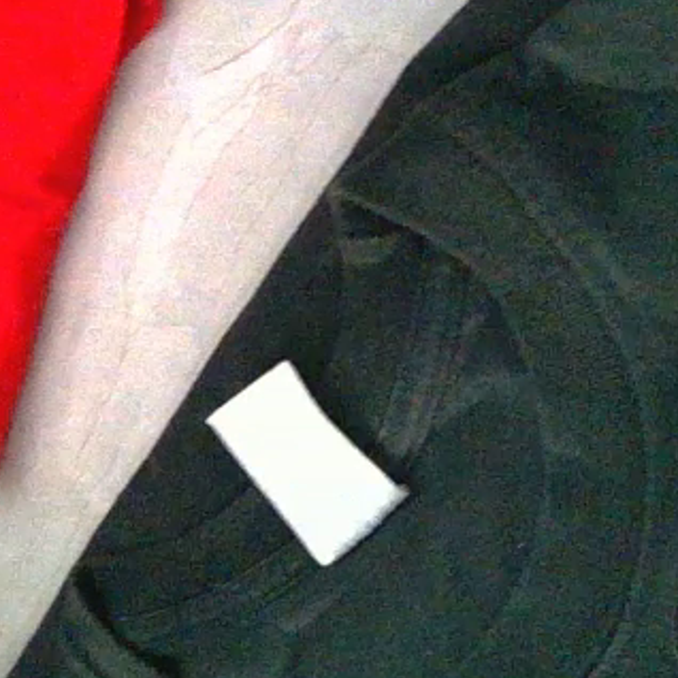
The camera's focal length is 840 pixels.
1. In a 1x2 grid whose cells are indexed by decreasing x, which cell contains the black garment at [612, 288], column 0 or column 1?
Column 0.
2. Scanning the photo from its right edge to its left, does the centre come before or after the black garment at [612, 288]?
After.
